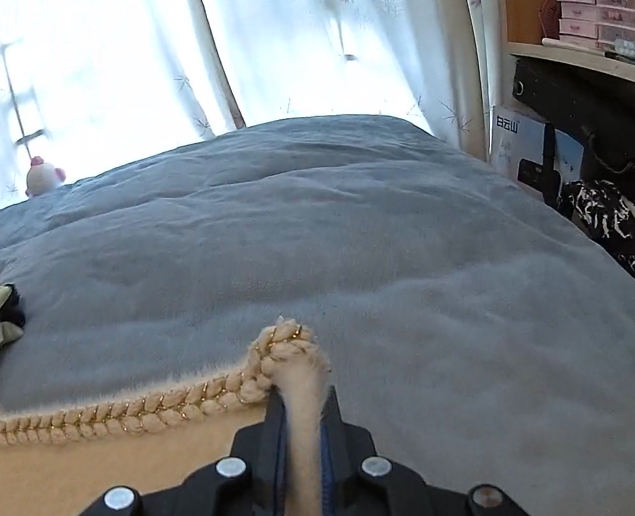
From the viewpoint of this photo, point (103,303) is 39.9 centimeters away.
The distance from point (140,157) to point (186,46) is 38.7 centimeters.
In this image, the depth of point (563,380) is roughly 24.6 centimeters.
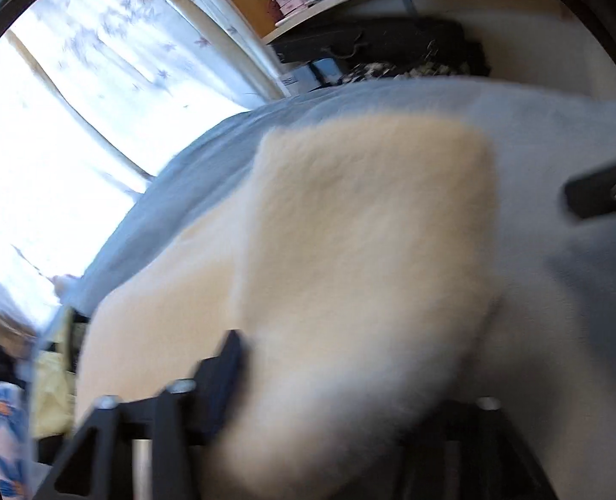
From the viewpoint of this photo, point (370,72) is 71.6 centimeters away.
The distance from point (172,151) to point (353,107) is 96.4 centimeters.
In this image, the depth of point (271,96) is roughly 109.6 centimeters.
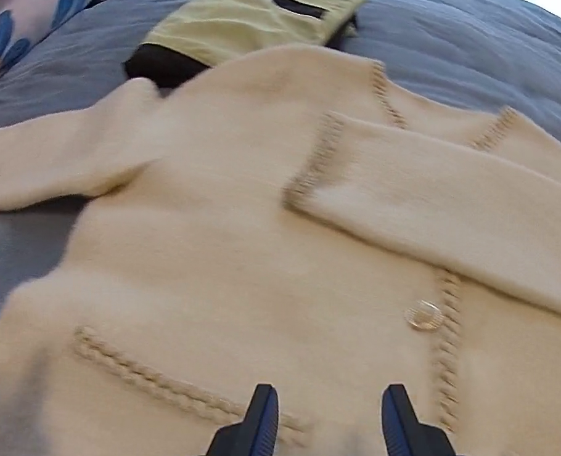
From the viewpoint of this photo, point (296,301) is 22.8 centimeters away.
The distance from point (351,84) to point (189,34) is 23.3 centimeters.
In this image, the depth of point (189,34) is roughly 45.7 centimeters.
